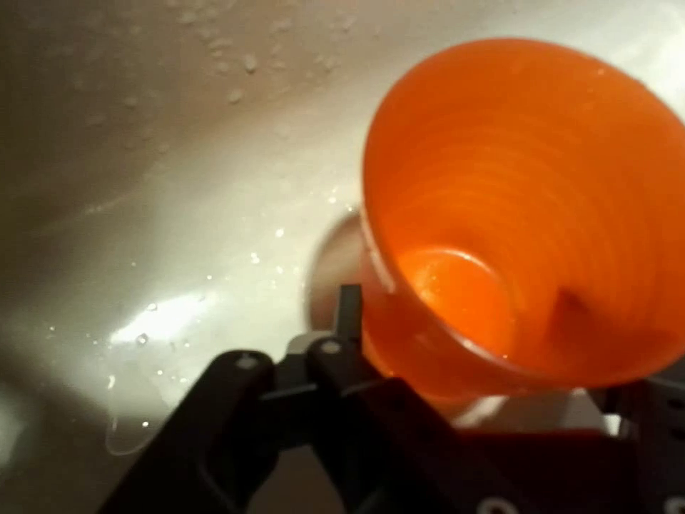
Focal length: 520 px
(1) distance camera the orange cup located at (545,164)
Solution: 12.8 cm
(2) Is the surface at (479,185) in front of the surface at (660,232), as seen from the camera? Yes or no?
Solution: No
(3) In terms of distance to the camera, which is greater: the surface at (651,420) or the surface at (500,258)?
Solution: The surface at (500,258)
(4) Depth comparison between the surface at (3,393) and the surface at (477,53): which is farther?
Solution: The surface at (3,393)
